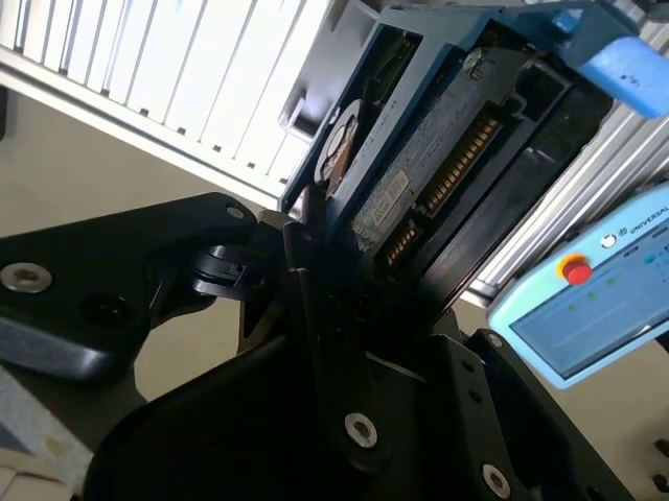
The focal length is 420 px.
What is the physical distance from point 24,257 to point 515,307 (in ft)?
1.763

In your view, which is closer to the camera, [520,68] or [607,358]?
[520,68]

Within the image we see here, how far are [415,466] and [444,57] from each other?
98 mm

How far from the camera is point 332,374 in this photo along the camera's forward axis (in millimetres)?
75

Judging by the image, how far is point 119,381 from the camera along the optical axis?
67mm

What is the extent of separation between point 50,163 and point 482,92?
151.7 centimetres

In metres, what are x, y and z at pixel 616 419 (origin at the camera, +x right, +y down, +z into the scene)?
(1.396, 0.842, 2.015)

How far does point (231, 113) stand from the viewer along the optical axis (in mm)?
430

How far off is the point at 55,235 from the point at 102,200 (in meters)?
1.459

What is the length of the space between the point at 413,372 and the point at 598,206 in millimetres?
502

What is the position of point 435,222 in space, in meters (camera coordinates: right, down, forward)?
(0.025, -0.006, 0.100)

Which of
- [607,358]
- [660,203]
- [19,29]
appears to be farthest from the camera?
[607,358]

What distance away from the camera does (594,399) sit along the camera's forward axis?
1.931 meters

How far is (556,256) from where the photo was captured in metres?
0.488

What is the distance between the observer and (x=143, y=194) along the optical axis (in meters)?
1.333

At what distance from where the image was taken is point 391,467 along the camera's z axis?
7.1 centimetres

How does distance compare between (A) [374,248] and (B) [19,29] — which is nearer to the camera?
(A) [374,248]

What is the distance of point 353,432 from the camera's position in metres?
0.066

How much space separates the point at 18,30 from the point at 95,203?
3.545 feet

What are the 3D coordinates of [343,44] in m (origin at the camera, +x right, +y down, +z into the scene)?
(0.010, -0.194, 0.391)

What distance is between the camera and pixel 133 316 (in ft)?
0.231

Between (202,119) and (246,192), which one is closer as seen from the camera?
(202,119)

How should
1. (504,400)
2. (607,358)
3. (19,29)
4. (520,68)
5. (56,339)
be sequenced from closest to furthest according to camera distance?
1. (56,339)
2. (520,68)
3. (504,400)
4. (19,29)
5. (607,358)
